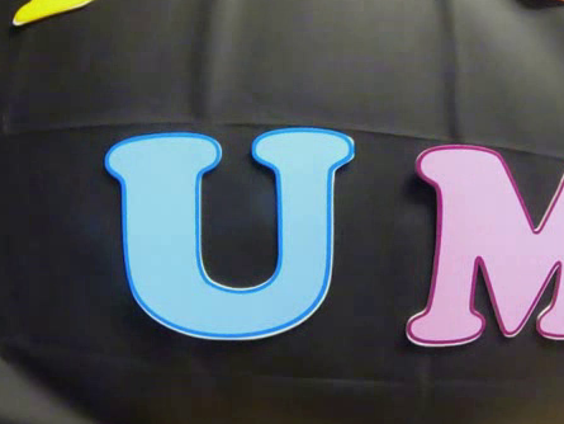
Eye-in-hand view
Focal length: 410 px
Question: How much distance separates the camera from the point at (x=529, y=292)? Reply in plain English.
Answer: In camera coordinates, the point at (x=529, y=292) has a depth of 49.1 cm.

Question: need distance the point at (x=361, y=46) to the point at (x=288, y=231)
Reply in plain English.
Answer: Measured in 3D, the distance from the point at (x=361, y=46) to the point at (x=288, y=231) is 32.2 cm.

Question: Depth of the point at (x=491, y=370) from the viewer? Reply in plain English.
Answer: The range from the camera to the point at (x=491, y=370) is 50.6 cm.

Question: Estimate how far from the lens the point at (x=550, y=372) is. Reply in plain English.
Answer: In this image, the depth of the point at (x=550, y=372) is roughly 49.5 cm.

